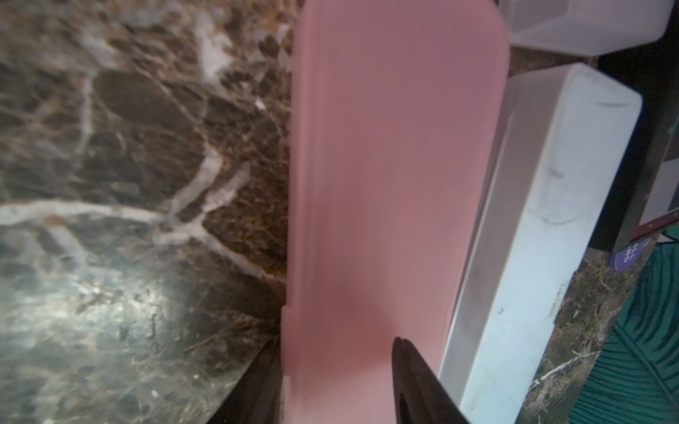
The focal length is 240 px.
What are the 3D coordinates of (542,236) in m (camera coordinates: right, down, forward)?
(0.097, 0.008, 0.112)

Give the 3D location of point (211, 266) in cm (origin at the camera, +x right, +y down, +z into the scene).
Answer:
(-4.3, 1.6, 8.2)

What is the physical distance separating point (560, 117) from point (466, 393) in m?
0.129

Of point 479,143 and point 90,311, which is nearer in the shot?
point 90,311

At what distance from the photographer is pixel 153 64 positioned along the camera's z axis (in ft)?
0.205

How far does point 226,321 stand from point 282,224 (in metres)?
0.040

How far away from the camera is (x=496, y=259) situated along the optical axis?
0.358 feet

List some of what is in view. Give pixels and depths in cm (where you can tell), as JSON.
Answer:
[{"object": "pink pencil case", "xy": [396, 165]}, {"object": "white case", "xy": [543, 220], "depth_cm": 10.9}]

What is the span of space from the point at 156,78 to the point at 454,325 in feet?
0.503

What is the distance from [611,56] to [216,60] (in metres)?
0.174

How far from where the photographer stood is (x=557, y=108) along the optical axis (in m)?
0.093

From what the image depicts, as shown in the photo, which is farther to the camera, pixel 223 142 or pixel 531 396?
pixel 531 396

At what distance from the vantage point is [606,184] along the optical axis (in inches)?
4.61

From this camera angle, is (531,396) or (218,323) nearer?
(218,323)

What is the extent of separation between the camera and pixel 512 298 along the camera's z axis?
11.7cm

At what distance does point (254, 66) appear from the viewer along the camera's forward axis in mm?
71

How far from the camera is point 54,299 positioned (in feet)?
0.223

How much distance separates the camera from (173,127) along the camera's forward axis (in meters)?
0.068
